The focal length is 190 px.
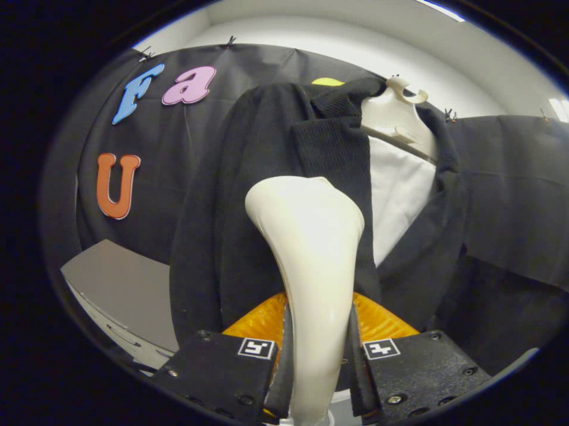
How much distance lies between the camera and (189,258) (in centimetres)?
17.1

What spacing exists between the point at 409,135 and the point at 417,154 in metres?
0.031

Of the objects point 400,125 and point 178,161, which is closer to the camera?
point 400,125

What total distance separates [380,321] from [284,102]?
0.224m

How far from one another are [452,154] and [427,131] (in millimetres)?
52

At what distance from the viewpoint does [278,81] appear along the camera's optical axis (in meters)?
0.522

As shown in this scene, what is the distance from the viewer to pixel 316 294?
102 millimetres

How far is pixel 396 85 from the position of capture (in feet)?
0.580

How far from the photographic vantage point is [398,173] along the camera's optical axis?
0.180 metres

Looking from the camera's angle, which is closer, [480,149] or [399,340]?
[399,340]

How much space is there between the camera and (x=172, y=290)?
0.553ft

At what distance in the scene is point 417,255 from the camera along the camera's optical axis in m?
0.165

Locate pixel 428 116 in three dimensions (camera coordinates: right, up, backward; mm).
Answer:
(206, 176, -199)

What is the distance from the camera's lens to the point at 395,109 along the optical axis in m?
0.185

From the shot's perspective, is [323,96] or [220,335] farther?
[323,96]

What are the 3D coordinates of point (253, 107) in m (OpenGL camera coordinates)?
(-0.038, 0.125, -0.174)

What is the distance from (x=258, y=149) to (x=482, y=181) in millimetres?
812

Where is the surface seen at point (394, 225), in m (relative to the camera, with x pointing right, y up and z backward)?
(0.113, -0.014, -0.177)

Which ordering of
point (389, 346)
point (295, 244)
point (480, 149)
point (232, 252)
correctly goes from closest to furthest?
point (389, 346) < point (295, 244) < point (232, 252) < point (480, 149)

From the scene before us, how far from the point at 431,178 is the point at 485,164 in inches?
25.89

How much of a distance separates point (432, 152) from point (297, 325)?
0.883 ft

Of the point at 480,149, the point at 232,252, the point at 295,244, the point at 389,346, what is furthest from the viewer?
the point at 480,149

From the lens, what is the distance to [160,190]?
57.9cm
